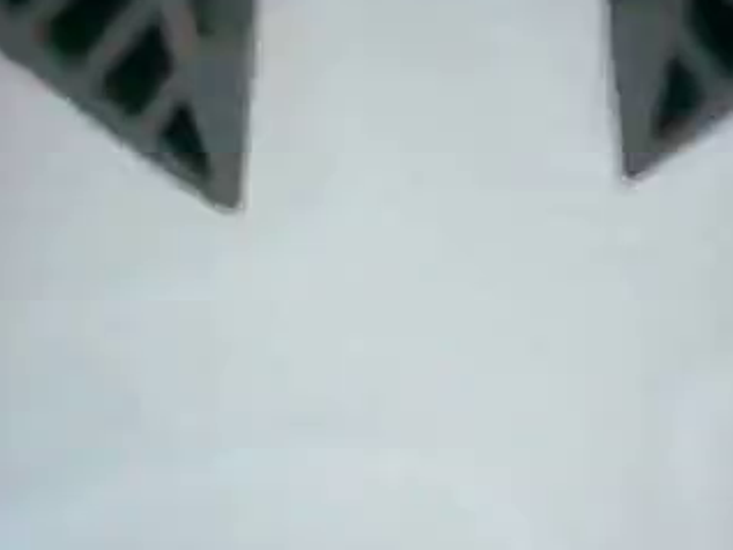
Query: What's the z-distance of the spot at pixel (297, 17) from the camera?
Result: Around 19.0 cm.
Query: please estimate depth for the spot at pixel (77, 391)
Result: Around 20.0 cm.
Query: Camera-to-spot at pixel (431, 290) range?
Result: Around 20.4 cm.
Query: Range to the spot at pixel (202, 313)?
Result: Around 20.0 cm.
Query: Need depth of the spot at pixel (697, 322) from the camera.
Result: Around 21.1 cm.
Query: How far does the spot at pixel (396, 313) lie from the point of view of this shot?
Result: Around 20.4 cm.
